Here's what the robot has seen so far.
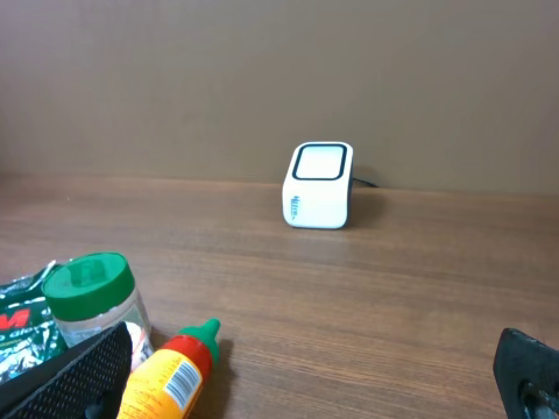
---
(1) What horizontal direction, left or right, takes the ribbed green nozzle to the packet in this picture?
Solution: Left
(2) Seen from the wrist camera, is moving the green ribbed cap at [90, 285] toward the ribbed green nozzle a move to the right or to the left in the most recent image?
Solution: Right
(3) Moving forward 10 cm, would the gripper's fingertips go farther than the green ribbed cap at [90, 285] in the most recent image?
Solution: No
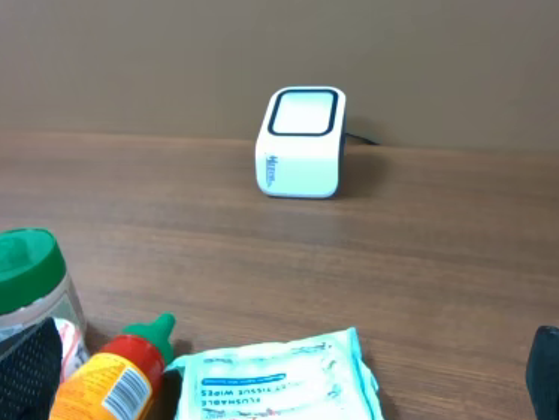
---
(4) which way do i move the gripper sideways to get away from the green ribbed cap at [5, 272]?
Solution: Right
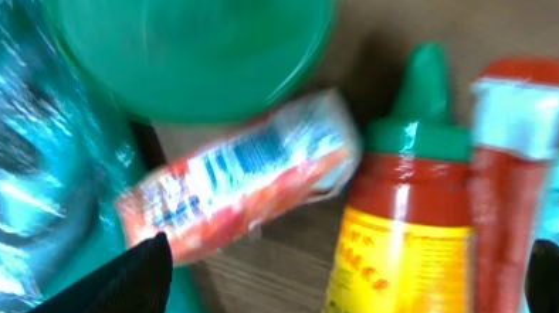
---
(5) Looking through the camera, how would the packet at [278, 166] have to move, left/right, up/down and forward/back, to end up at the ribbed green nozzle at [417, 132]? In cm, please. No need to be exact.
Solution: 4 cm right / 1 cm up / 2 cm forward
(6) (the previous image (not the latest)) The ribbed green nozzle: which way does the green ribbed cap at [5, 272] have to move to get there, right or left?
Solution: Right
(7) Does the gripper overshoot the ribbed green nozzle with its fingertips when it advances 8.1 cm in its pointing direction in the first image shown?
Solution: No
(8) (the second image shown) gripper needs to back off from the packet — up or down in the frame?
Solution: Up
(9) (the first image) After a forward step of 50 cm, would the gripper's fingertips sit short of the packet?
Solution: No
